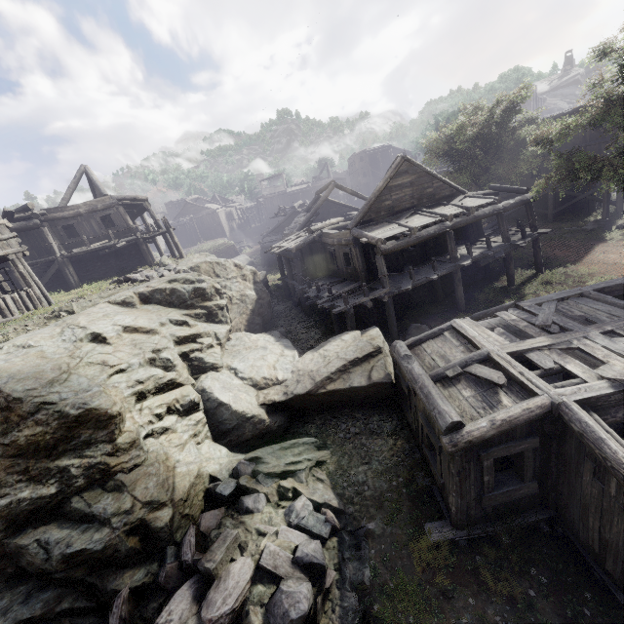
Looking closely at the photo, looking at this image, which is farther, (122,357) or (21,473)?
(122,357)

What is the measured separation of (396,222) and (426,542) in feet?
47.3

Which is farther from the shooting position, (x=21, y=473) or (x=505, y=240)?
(x=505, y=240)

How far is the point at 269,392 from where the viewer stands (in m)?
12.2

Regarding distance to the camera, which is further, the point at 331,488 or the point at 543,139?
the point at 543,139

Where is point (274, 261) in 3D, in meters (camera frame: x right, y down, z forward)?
(-4.73, -6.33, 39.34)

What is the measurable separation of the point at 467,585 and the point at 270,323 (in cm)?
1748

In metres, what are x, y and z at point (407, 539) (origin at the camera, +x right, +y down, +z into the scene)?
(2.39, 5.71, 7.83)

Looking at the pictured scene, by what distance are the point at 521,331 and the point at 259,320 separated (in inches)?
582

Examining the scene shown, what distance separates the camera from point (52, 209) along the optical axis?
21203 millimetres

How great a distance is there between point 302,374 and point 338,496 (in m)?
4.55

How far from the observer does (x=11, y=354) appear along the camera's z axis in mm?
8805

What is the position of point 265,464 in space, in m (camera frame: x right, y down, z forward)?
(-1.47, 4.83, 9.88)

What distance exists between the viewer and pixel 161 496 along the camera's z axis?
8.05 m

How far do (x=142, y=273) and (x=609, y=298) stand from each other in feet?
65.3

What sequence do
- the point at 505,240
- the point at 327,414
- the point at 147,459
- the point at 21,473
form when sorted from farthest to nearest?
the point at 505,240 → the point at 327,414 → the point at 147,459 → the point at 21,473

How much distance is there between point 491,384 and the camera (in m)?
7.91

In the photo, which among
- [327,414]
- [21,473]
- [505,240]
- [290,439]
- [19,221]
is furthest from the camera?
[19,221]

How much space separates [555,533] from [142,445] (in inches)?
414

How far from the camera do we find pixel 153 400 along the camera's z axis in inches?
393

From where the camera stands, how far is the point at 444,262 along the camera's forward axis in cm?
1794

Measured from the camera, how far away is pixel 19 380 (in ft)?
24.9

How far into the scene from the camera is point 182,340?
40.8 feet
